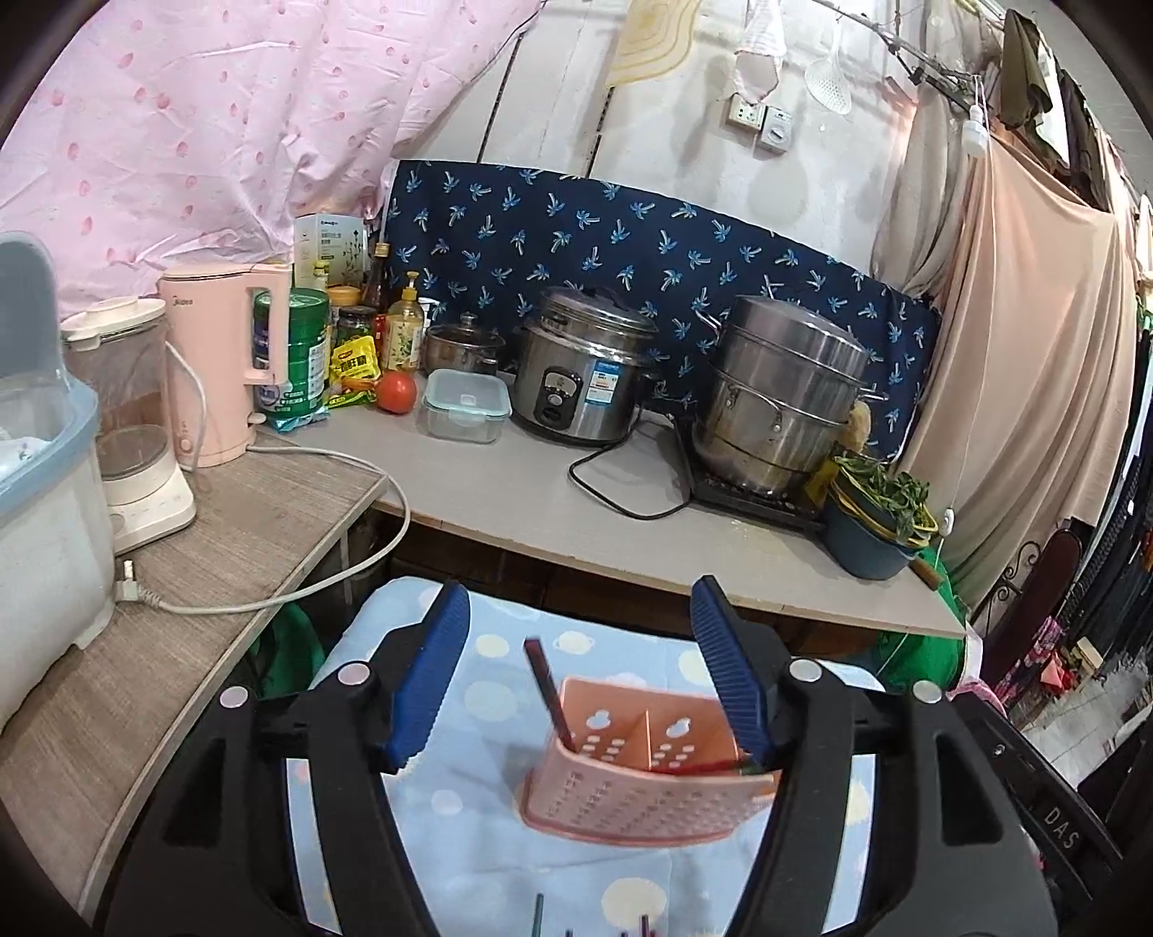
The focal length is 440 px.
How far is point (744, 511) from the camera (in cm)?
73.7
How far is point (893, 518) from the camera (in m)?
0.583
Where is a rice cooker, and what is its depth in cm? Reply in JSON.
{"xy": [586, 369], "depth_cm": 74.5}
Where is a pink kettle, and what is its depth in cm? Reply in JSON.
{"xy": [214, 346], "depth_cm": 37.1}
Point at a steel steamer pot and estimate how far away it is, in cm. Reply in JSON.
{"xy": [786, 372], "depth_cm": 64.8}
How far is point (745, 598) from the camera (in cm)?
55.1
